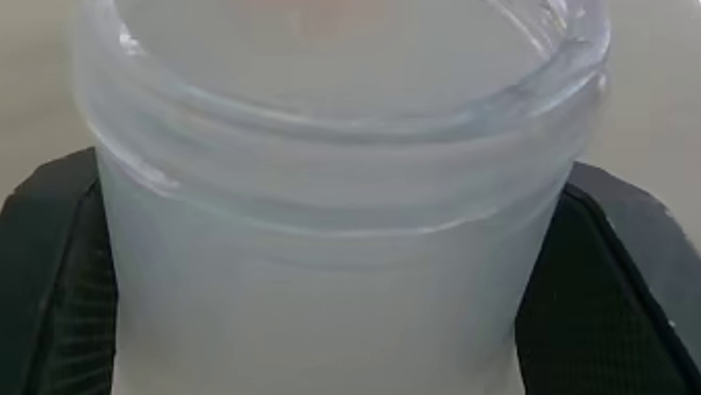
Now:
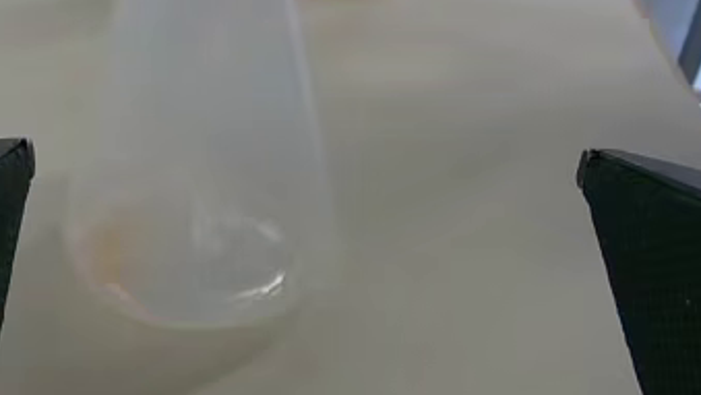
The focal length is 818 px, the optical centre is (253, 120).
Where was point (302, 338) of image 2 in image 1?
out of view
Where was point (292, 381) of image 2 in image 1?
out of view
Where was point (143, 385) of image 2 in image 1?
out of view
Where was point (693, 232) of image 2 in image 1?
on the gripper
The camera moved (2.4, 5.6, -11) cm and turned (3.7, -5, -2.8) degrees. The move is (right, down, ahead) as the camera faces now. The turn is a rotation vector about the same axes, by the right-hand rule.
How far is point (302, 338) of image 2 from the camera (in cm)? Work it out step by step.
Same point in image 1: out of view, so can't triangulate
Depth ≈ 22.1 cm
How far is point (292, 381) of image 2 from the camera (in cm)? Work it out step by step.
Same point in image 1: out of view, so can't triangulate
Depth ≈ 20.9 cm
